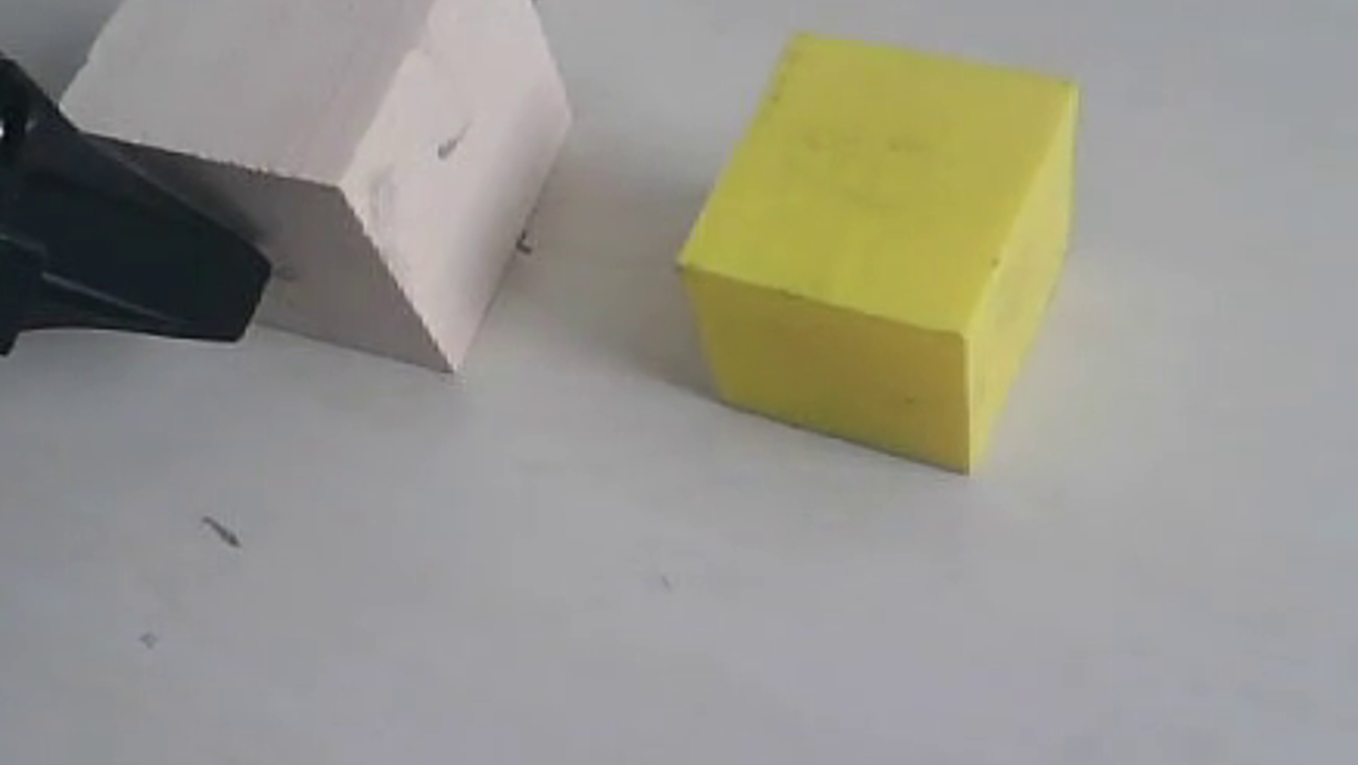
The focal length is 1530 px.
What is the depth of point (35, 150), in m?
0.314
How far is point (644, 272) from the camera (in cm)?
38.2
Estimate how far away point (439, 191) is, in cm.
35.1
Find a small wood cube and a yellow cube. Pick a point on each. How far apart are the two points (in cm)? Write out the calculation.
Small wood cube: at (334, 51), depth ≈ 33.1 cm
Yellow cube: at (871, 262), depth ≈ 29.6 cm
Offset across the image ≈ 11.9 cm
Depth offset = 33.1 − 29.6 = 3.5 cm
Straight-line distance = √(offset across the image² + depth offset²) = √(11.9² + 3.5²) = 12.4 cm
